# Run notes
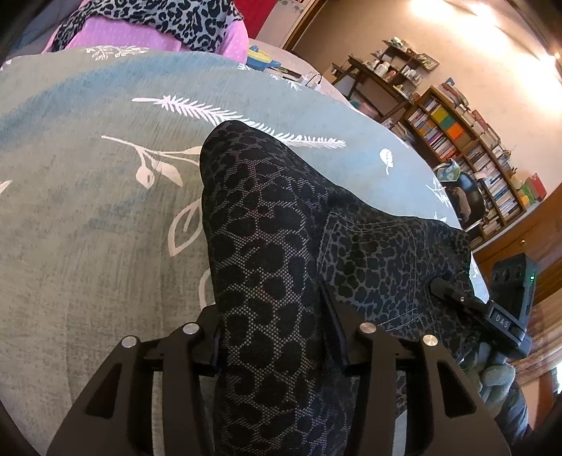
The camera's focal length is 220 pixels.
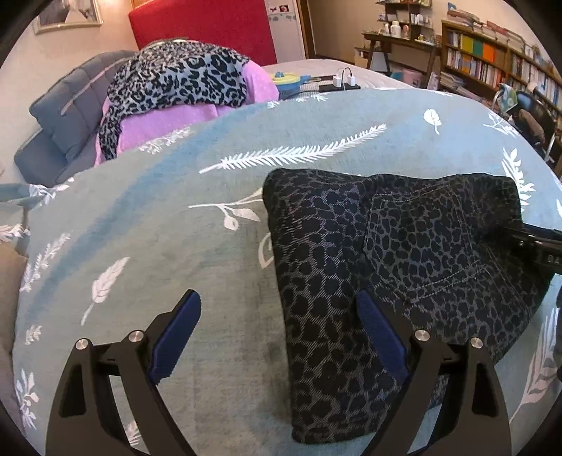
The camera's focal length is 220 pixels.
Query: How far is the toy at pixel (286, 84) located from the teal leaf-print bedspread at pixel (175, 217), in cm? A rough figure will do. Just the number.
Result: 95
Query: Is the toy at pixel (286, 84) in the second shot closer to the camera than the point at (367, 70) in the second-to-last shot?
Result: Yes
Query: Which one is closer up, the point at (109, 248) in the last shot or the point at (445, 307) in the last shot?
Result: point at (445, 307) in the last shot
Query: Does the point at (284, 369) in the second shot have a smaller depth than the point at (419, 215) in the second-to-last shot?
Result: Yes
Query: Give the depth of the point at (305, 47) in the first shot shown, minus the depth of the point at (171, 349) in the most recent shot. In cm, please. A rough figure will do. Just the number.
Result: 353
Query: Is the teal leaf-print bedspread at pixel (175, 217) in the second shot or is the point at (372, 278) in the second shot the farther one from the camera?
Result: teal leaf-print bedspread at pixel (175, 217) in the second shot
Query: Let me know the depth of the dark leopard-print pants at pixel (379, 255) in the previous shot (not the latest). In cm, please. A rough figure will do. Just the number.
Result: 16
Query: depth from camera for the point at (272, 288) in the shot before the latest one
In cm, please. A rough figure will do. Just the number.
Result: 8
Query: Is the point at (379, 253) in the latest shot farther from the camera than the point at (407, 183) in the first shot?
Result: No
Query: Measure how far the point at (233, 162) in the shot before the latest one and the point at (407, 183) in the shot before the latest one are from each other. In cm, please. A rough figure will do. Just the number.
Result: 45
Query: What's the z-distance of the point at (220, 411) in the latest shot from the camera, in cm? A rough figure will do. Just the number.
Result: 12
